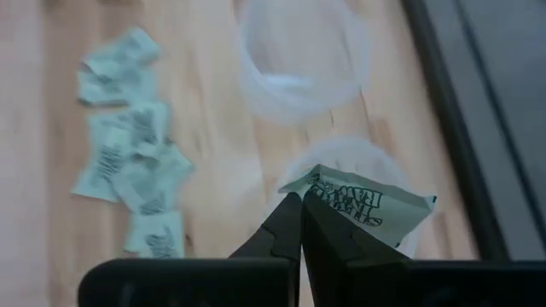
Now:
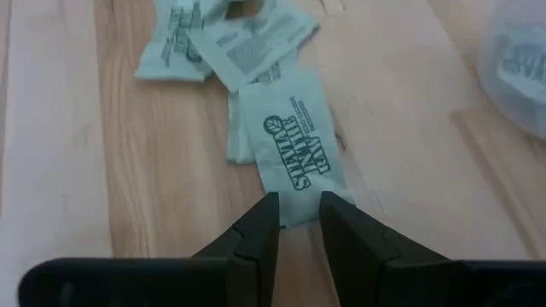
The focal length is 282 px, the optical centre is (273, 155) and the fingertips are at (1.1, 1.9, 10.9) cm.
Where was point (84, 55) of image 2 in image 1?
[36, 170]
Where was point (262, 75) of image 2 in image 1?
[152, 200]
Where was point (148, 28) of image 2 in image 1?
[84, 157]
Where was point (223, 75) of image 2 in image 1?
[128, 199]
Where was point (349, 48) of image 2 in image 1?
[208, 184]
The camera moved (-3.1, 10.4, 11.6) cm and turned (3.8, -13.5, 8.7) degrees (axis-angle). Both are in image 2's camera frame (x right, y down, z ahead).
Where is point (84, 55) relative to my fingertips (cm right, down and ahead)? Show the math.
Match in image 1: (36, 170)
Lens distortion: small
Corrected for the turn = (36, 170) rotated by (-3.8, 13.5, -8.7) degrees = (136, 212)
Shift in y = 212 − 55 = 157 px
Pixels from centre = 212 − 155 = 57 px
Depth = (focal length × move down − pixels from centre × move ahead) / shift = (282 × 10.4 − 57 × 11.6) / 157 = (2932.8 − 661.2) / 157 = 2271.6 / 157 = 14.5 cm
Right of the camera ≈ -9.9 cm
Down from the camera ≈ -5.2 cm
Offset = (right, down, depth) − fingertips = (-9.9, -5.2, 14.5) − (1.1, 1.9, 10.9) = (-11.0, -7.1, 3.6) cm
If I closed now, would that point be between the fingertips? no
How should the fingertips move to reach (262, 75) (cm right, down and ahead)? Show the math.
Match in image 1: (152, 200)
Lens distortion: small
Corrected for the turn = (152, 200) rotated by (-3.8, 13.5, -8.7) degrees = (232, 228)
Shift in y = 228 − 75 = 153 px
Pixels from centre = 228 − 155 = 73 px
Depth = (focal length × move down − pixels from centre × move ahead) / shift = (282 × 10.4 − 73 × 11.6) / 153 = (2932.8 − 846.8) / 153 = 2086 / 153 = 13.6 cm
Right of the camera = (x − centre x) × depth / focal length = (262 − 273) × 13.6 / 282 = -0.5 cm
Down from the camera = (y − centre y) × depth / focal length = (75 − 155) × 13.6 / 282 = -3.9 cm
Offset = (right, down, depth) − fingertips = (-0.5, -3.9, 13.6) − (1.1, 1.9, 10.9) = (-1.6, -5.8, 2.7) cm
If I closed now, would that point be between the fingertips? no
